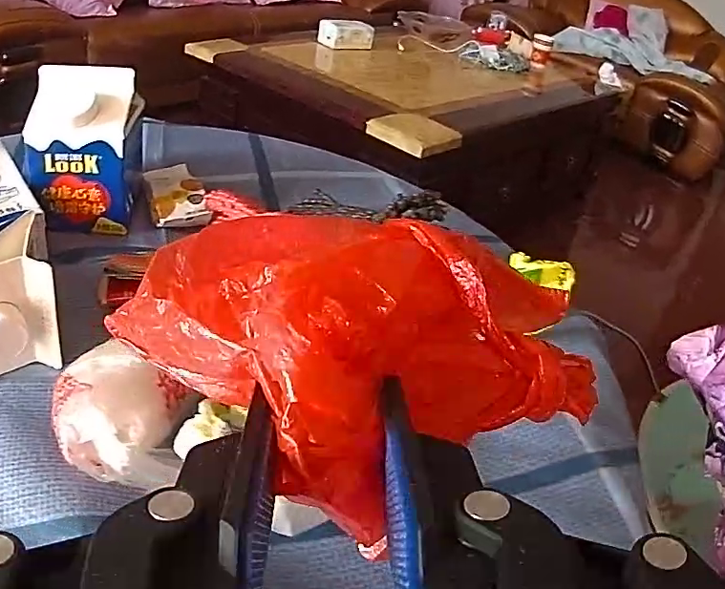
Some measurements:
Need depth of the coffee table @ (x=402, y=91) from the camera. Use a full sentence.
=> The camera sees the coffee table @ (x=402, y=91) at a depth of 129.7 centimetres.
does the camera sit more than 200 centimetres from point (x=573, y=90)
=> no
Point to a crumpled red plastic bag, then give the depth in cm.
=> (x=325, y=310), 12.1 centimetres
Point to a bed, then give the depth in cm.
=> I don't see any bed in this image.
